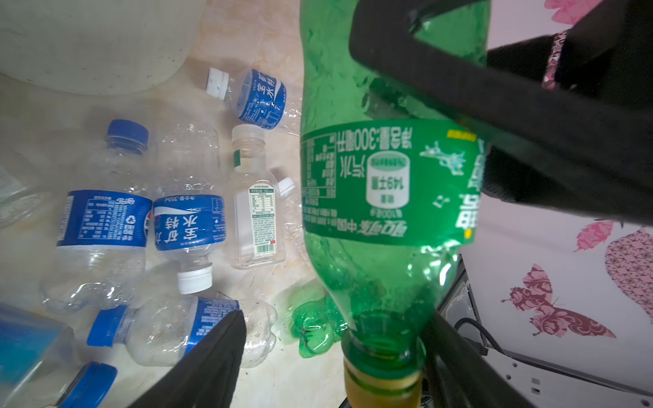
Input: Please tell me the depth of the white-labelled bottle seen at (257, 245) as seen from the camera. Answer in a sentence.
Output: The estimated depth of the white-labelled bottle seen at (257, 245) from the camera is 25 cm.
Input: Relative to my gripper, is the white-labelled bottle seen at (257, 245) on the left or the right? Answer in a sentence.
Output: Aligning the TCP with the white-labelled bottle seen at (257, 245) requires a shift to the left.
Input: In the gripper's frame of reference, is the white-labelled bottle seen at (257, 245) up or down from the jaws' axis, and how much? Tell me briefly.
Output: Move the gripper 7 cm down.
